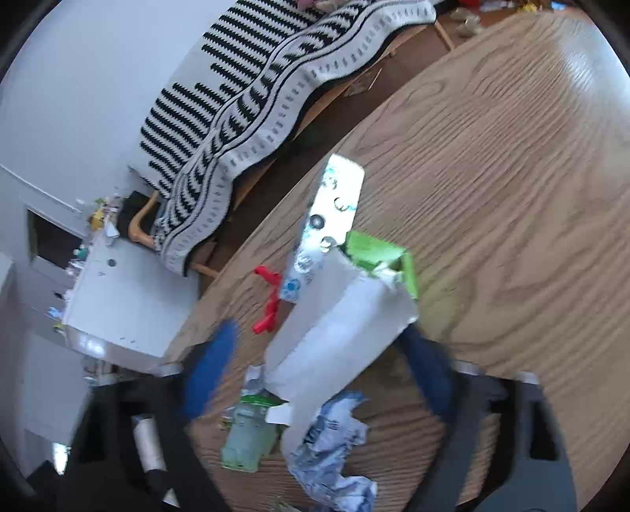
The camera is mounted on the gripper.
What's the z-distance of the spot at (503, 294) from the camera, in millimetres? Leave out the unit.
91
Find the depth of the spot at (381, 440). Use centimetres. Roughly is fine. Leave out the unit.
10
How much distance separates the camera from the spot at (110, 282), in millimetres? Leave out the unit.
1076
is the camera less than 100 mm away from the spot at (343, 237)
no
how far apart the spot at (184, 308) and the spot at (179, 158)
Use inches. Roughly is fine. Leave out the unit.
38
